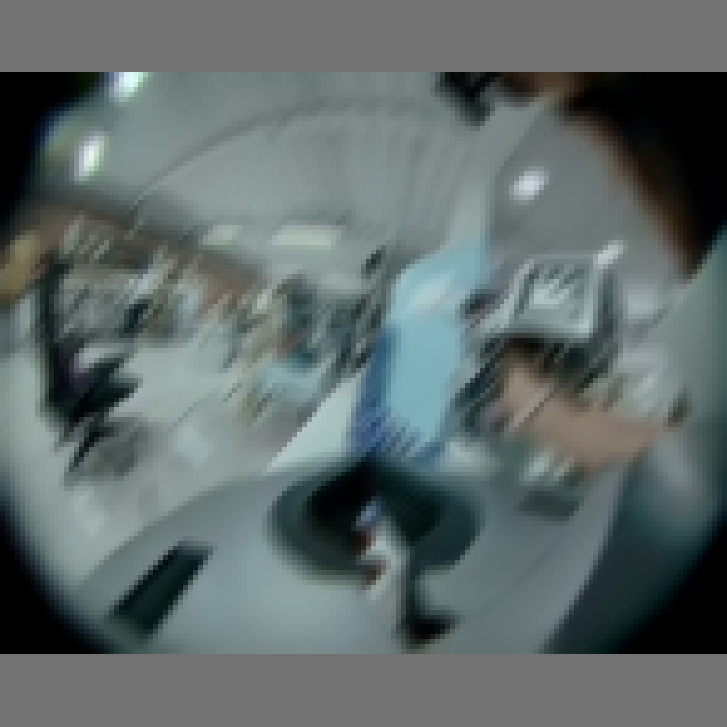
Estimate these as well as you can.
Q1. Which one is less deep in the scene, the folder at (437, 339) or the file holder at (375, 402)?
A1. folder

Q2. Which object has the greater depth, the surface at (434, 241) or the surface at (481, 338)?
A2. surface at (434, 241)

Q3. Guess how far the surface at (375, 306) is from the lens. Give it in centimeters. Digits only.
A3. 171.8

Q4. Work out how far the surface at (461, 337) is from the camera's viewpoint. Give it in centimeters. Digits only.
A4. 19.0

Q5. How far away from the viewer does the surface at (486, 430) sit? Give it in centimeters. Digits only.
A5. 15.1

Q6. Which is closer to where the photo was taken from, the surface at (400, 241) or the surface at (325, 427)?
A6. surface at (325, 427)

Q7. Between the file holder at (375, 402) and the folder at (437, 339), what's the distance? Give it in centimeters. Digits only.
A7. 16.3

